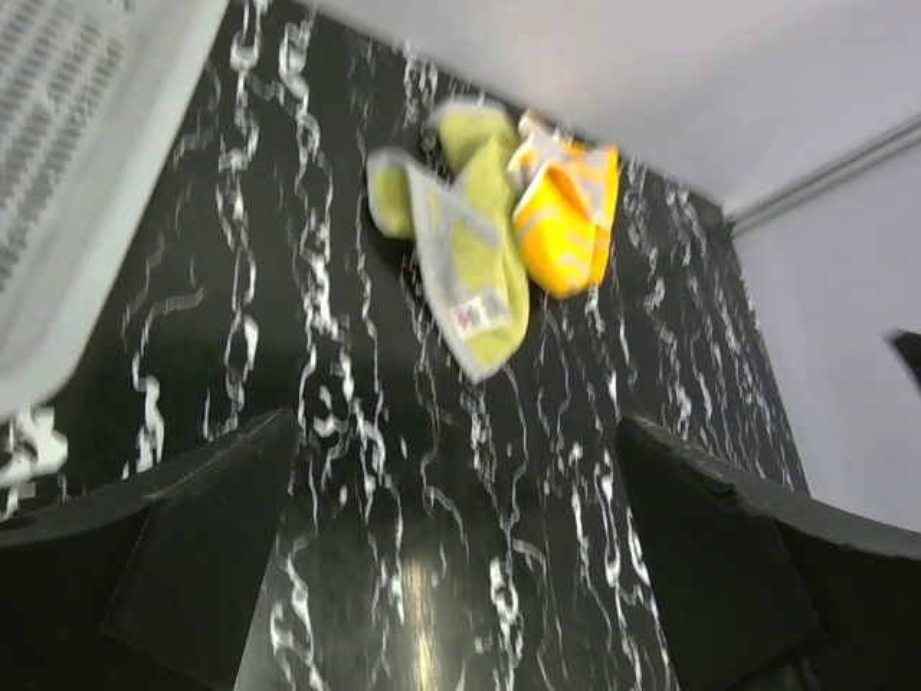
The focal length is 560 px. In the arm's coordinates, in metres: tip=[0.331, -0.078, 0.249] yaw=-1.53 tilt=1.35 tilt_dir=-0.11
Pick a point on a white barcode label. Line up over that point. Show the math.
White barcode label: at (484, 313)
Going straight down, the gripper lands at: (220, 523)
Error right in the image ≈ 0.176 m
Error up in the image ≈ 0.188 m
Image right, in the arm's axes = (cos(yaw), sin(yaw)) = (cos(-1.53), sin(-1.53)) = (0.041, -0.999)
Image up, in the arm's axes = (-sin(yaw), cos(yaw)) = (0.999, 0.041)
Move = error right · image right + error up · image up = 0.176 · (0.041, -0.999) + 0.188 · (0.999, 0.041) = (0.195, -0.168) m
New position = tip + move = (0.331, -0.078) + (0.195, -0.168) = (0.526, -0.246) m
Distance to move = √(0.195² + (-0.168)²) = 0.257 m
Lined up to begin with (within 0.02 m)? 0.257 ≥ 0.02, so no
